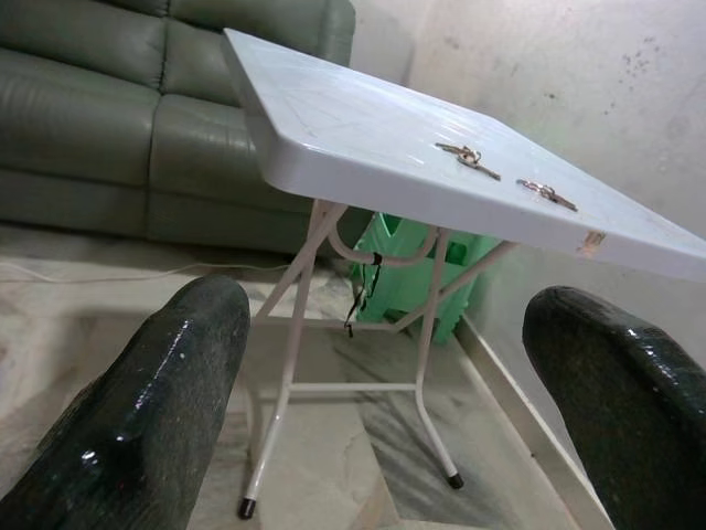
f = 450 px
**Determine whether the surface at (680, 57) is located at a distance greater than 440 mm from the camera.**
yes

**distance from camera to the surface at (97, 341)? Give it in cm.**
101.0 cm

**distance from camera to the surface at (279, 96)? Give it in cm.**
52.2 cm

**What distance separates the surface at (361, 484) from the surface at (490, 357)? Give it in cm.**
58.2 cm

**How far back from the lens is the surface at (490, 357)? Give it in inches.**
52.8 in

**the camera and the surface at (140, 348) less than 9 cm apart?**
yes

